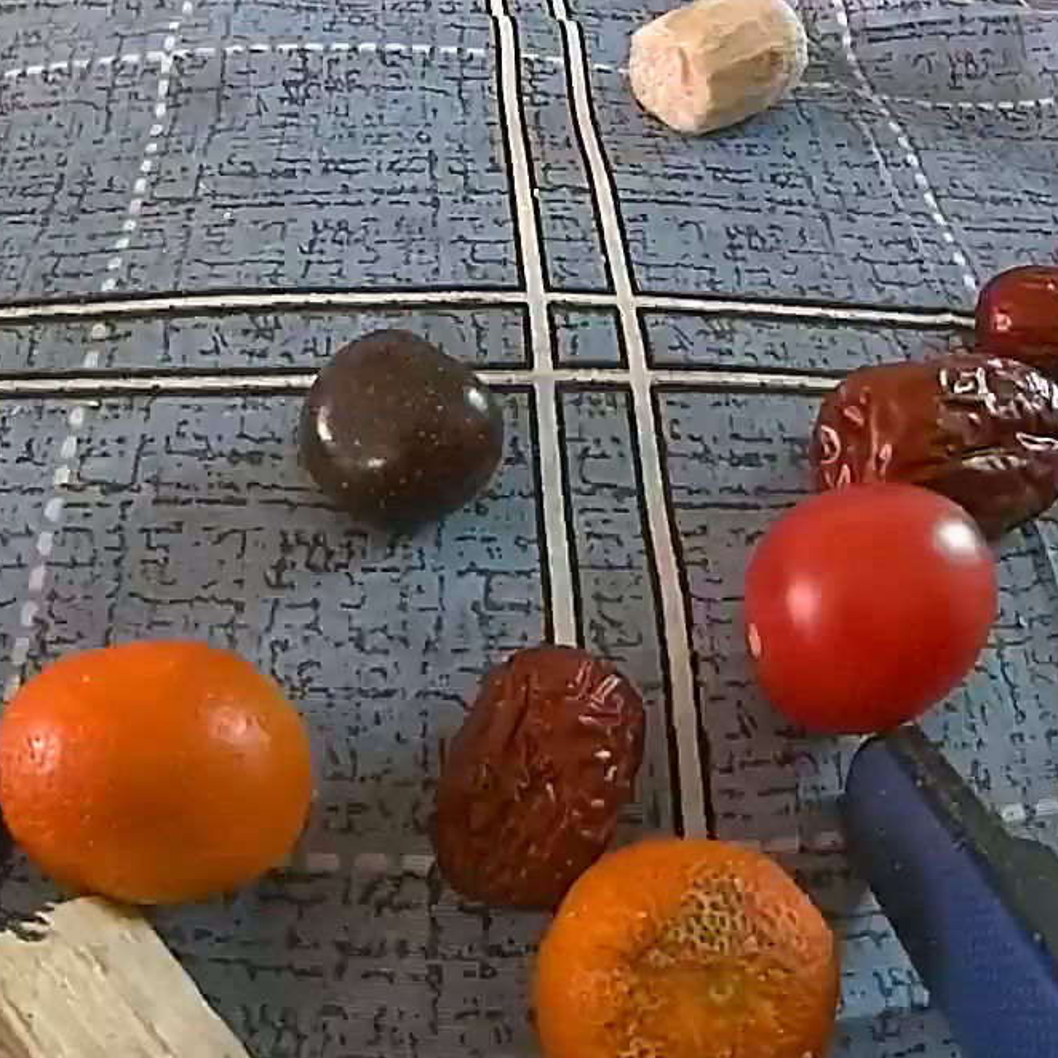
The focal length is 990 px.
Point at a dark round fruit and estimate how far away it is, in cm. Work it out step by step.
Pixel: (398, 441)
Endpoints: (315, 382), (483, 485)
Apparent span = √((483 - 315)² + (485 - 382)²) = 197 px
Real span ≈ 2.6 cm
Depth = focal length · real span / apparent span = 990 · 2.6 / 197 = 13.1 cm
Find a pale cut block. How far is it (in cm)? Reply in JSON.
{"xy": [69, 1054], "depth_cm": 6.9}
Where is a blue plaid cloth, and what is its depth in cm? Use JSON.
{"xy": [131, 59], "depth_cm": 19.4}
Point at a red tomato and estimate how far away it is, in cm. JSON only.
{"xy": [878, 579], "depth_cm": 10.0}
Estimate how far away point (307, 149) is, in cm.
17.8
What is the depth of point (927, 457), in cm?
11.6
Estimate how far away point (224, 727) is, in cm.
9.0
